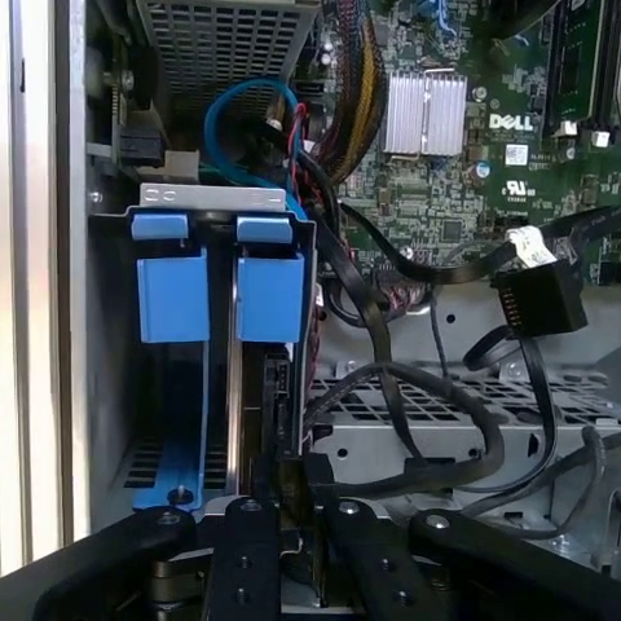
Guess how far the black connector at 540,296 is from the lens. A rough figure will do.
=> The depth is 10 centimeters.
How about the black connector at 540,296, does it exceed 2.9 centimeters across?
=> Nope
